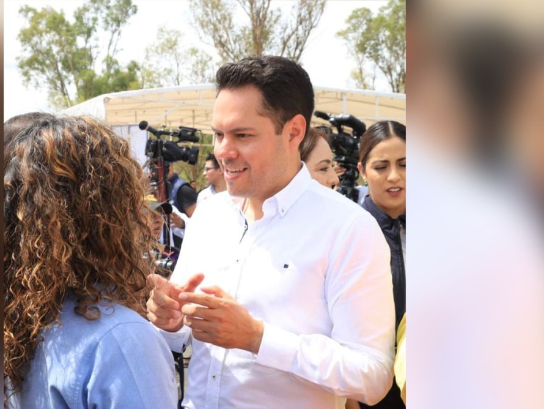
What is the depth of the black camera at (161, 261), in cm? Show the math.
Edges: (148, 255), (178, 255)
Physical size ≈ 15.3 cm
Apparent size = 178 − 148 = 30 px
Focal length ≈ 580 px
Distance = focal length × physical size / apparent size = 580 × 15.3 / 30 = 295.8 cm
